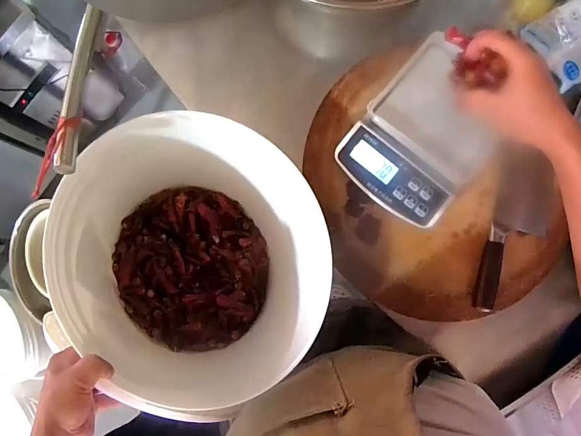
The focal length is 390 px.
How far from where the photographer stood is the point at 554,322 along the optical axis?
52.5 cm

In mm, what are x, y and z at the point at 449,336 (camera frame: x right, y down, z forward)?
(236, 193, 553)

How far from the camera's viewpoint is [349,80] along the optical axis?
0.53 metres

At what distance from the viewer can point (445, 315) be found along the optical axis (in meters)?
0.49

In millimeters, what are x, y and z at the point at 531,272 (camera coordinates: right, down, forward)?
(332, 89, 471)

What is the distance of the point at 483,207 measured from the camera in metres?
0.49

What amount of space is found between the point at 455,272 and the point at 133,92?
1230 millimetres

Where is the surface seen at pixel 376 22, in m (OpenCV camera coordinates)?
(0.150, -0.361, 0.644)

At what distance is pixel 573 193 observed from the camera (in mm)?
286

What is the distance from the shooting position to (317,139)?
1.809 feet

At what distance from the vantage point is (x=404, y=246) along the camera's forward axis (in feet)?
1.67

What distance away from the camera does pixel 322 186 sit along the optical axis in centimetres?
54.5

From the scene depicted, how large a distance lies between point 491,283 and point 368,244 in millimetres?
177

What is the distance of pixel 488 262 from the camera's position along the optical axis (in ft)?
1.56
